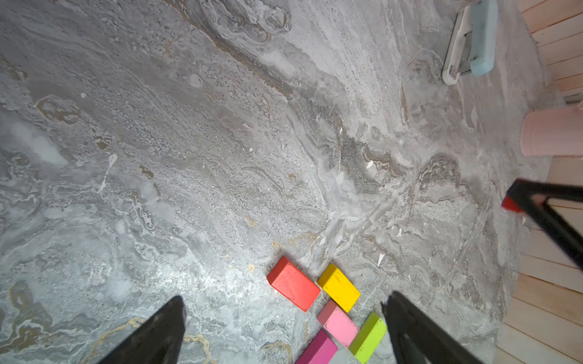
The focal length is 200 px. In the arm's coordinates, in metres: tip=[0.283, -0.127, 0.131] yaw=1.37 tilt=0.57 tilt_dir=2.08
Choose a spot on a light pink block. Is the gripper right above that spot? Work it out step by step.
Light pink block: pixel (339, 325)
Spot straight below the gripper: (233, 229)
Offset right in the image: about 0.123 m
Offset up in the image: about -0.130 m
Image right, in the arm's axes = (cos(yaw), sin(yaw)) = (cos(1.37), sin(1.37)) = (0.199, 0.980)
Image up, in the arm's axes = (-sin(yaw), cos(yaw)) = (-0.980, 0.199)
Move = offset right * image right + offset up * image up = 0.123 * (0.199, 0.980) + (-0.130) * (-0.980, 0.199) = (0.152, 0.095) m
Target = tip + move = (0.283, -0.127) + (0.152, 0.095) = (0.435, -0.032) m
Distance to move = sqrt(0.152^2 + 0.095^2) = 0.179 m
Lined up (within 0.02 m)? 0.179 >= 0.02, so no
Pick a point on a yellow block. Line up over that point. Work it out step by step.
Yellow block: pixel (335, 283)
Spot straight below the gripper: (233, 229)
Offset right in the image: about 0.114 m
Offset up in the image: about -0.075 m
Image right, in the arm's axes = (cos(yaw), sin(yaw)) = (cos(1.37), sin(1.37)) = (0.199, 0.980)
Image up, in the arm's axes = (-sin(yaw), cos(yaw)) = (-0.980, 0.199)
Move = offset right * image right + offset up * image up = 0.114 * (0.199, 0.980) + (-0.075) * (-0.980, 0.199) = (0.096, 0.097) m
Target = tip + move = (0.283, -0.127) + (0.096, 0.097) = (0.379, -0.030) m
Distance to move = sqrt(0.096^2 + 0.097^2) = 0.136 m
Already lined up (within 0.02 m)? 0.136 >= 0.02, so no
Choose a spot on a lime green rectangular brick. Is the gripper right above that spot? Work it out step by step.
Lime green rectangular brick: pixel (373, 330)
Spot straight below the gripper: (233, 229)
Offset right in the image: about 0.184 m
Offset up in the image: about -0.157 m
Image right, in the arm's axes = (cos(yaw), sin(yaw)) = (cos(1.37), sin(1.37)) = (0.199, 0.980)
Image up, in the arm's axes = (-sin(yaw), cos(yaw)) = (-0.980, 0.199)
Move = offset right * image right + offset up * image up = 0.184 * (0.199, 0.980) + (-0.157) * (-0.980, 0.199) = (0.190, 0.149) m
Target = tip + move = (0.283, -0.127) + (0.190, 0.149) = (0.473, 0.022) m
Distance to move = sqrt(0.190^2 + 0.149^2) = 0.241 m
Lined up (within 0.02 m)? 0.241 >= 0.02, so no
